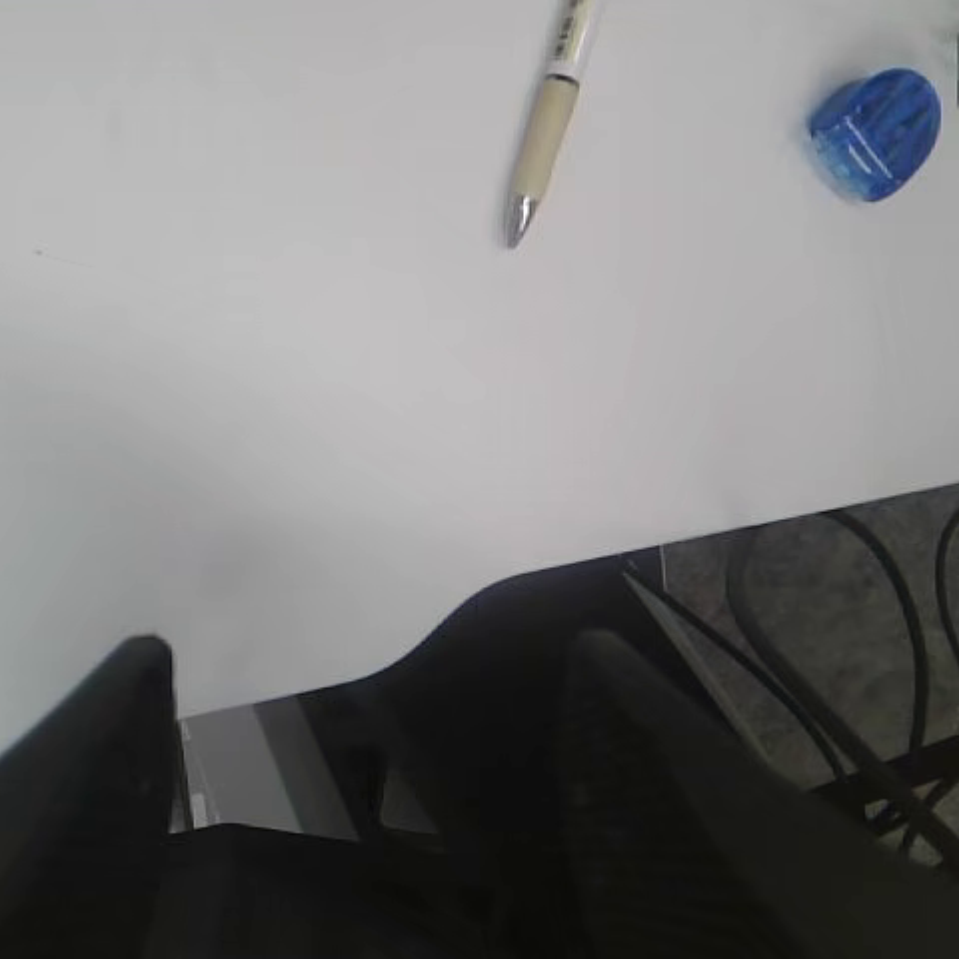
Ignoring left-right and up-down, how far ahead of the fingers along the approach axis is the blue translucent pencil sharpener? Approx. 251 mm
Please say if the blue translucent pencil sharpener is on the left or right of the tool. Right
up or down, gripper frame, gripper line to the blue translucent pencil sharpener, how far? 53 mm up
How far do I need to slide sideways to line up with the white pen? 62 mm right
